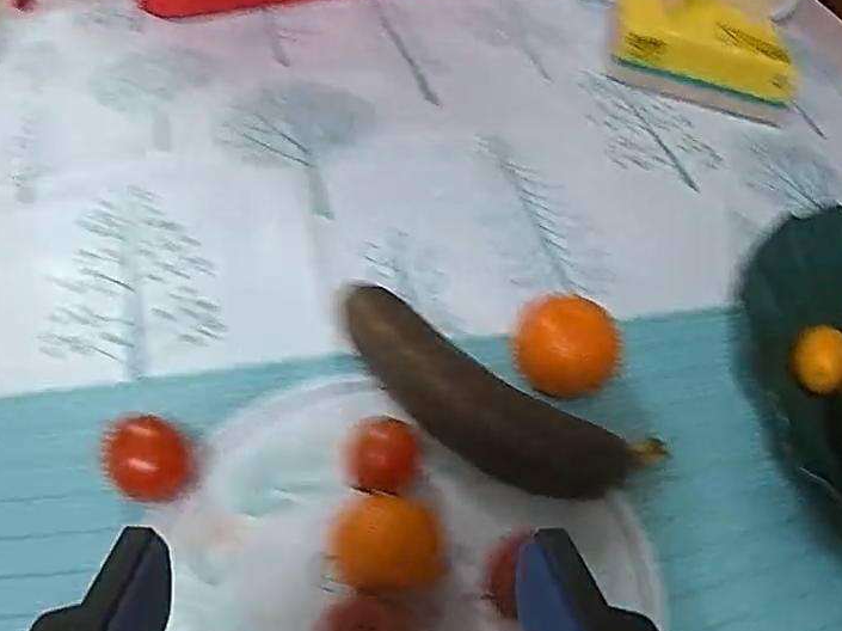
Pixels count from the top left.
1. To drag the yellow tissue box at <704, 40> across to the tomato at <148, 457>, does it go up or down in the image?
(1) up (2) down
(2) down
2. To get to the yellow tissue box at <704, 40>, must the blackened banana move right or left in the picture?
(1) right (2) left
(1) right
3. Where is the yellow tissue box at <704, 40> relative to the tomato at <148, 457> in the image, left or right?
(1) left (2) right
(2) right
